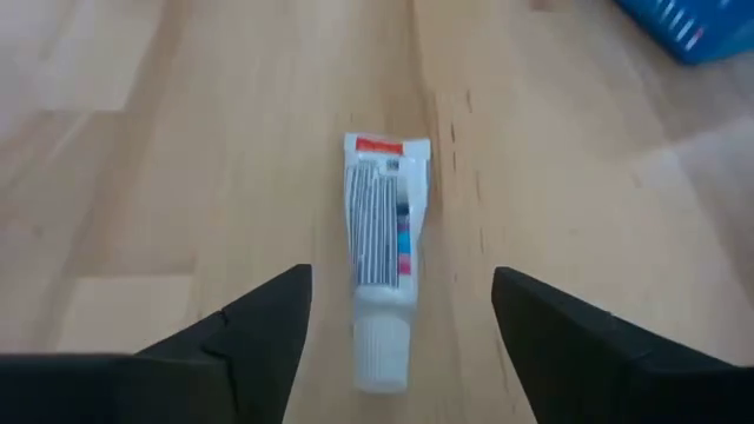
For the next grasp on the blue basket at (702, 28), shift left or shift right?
right
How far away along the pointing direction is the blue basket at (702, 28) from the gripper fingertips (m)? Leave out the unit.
0.108
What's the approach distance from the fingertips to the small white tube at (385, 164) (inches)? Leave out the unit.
2.1
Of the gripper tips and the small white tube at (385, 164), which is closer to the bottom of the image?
The gripper tips
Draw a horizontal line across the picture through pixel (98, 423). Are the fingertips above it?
Yes
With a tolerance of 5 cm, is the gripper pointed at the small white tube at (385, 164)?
Yes
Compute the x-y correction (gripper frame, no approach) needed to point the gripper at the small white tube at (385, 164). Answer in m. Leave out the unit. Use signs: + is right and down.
(-0.006, -0.021)
